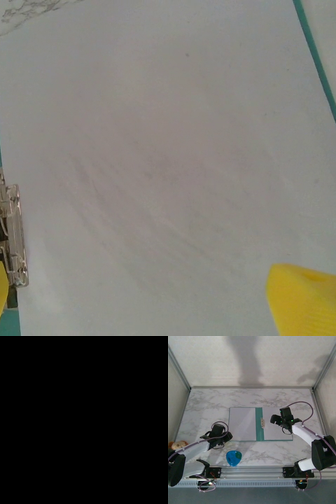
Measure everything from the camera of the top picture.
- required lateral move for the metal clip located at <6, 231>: left
